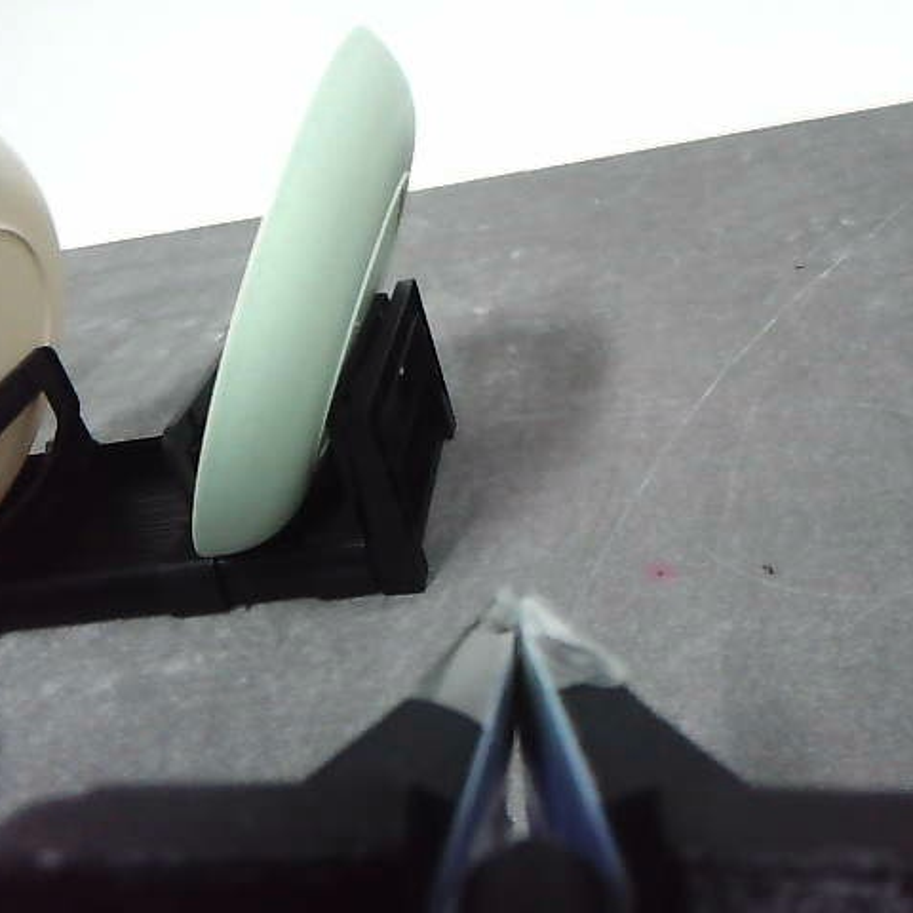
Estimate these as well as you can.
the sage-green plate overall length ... 6.9 inches
